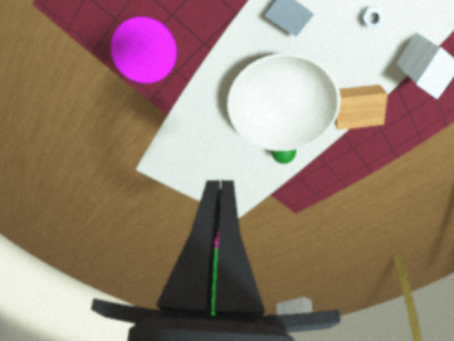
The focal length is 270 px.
Operator: What direction, left or right, puts the gripper in line with the spot at pixel (120, 16)?
[A] right
[B] left
Robot: [B]
Operator: In the direction the gripper is pointing, how far off is the block near (288, 13)?
[A] 212 millimetres
[B] 447 millimetres
Robot: [A]
Operator: Give the distance from the end effector fingertips to the coaster near (143, 49).
[A] 263 millimetres
[B] 142 millimetres
Robot: [A]
Operator: The block near (361, 106) is to the right of the end effector, true?
[A] No
[B] Yes
Robot: [B]
